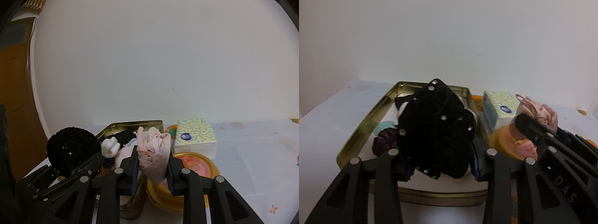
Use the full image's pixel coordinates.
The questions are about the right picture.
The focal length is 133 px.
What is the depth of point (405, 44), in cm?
38.7
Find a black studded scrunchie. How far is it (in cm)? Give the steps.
Position in the image: (435, 129)
Opposite edges: (397, 131), (476, 127)
Span in pixels = √((476 − 397)² + (131 − 127)²) = 79 px
Real span ≈ 5.1 cm
Depth = focal length × real span / span in pixels = 133 × 5.1 / 79 = 8.6 cm
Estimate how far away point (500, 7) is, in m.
0.307
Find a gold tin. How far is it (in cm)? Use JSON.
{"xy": [360, 136], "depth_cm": 16.6}
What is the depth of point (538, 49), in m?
0.343
